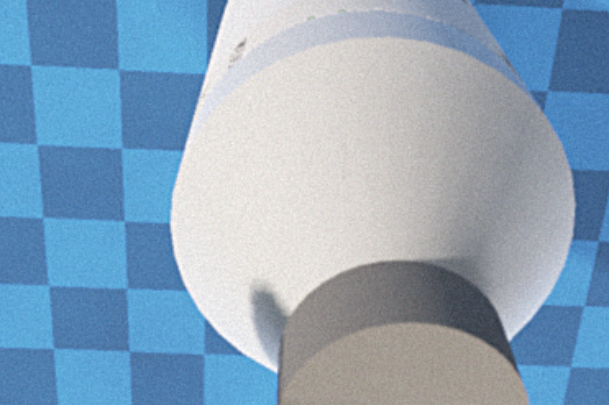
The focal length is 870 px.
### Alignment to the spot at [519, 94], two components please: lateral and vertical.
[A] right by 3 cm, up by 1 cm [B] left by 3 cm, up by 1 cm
[A]

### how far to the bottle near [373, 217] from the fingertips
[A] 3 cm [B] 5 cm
[A]

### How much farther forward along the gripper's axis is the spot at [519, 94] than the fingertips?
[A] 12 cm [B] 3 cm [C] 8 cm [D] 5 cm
[D]

